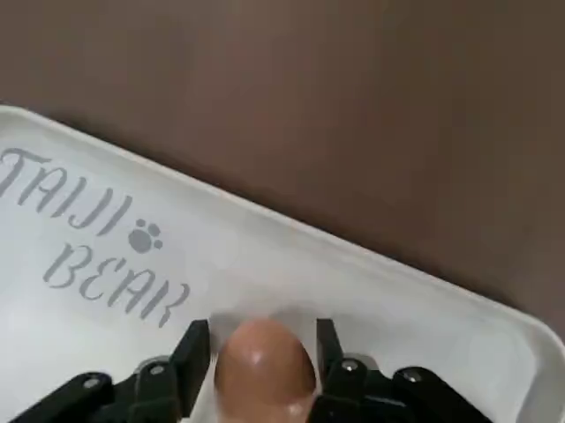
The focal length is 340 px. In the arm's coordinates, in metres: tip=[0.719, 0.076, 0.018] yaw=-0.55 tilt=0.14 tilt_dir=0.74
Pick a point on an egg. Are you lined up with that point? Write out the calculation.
Egg: pixel (263, 376)
Where the gripper would land: (264, 332)
Error right in the image ≈ 0.000 m
Error up in the image ≈ -0.007 m
Image right, in the arm's axes = (cos(yaw), sin(yaw)) = (cos(-0.55), sin(-0.55)) = (0.853, -0.523)
Image up, in the arm's axes = (-sin(yaw), cos(yaw)) = (0.523, 0.853)
Move = error right * image right + error up * image up = 0.000 * (0.853, -0.523) + (-0.007) * (0.523, 0.853) = (-0.004, -0.006) m
Target = tip + move = (0.719, 0.076) + (-0.004, -0.006) = (0.715, 0.070) m
Distance to move = sqrt((-0.004)^2 + (-0.006)^2) = 0.007 m
Lined up (within 0.02 m)? 0.007 < 0.02, so yes
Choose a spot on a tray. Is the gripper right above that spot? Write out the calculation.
Tray: pixel (122, 248)
Where the gripper would land: (264, 332)
Error right in the image ≈ -0.067 m
Error up in the image ≈ 0.038 m
Image right, in the arm's axes = (cos(yaw), sin(yaw)) = (cos(-0.55), sin(-0.55)) = (0.853, -0.523)
Image up, in the arm's axes = (-sin(yaw), cos(yaw)) = (0.523, 0.853)
Move = error right * image right + error up * image up = -0.067 * (0.853, -0.523) + 0.038 * (0.523, 0.853) = (-0.037, 0.067) m
Target = tip + move = (0.719, 0.076) + (-0.037, 0.067) = (0.682, 0.143) m
Distance to move = sqrt((-0.037)^2 + 0.067^2) = 0.077 m
Lined up (within 0.02 m)? 0.077 >= 0.02, so no
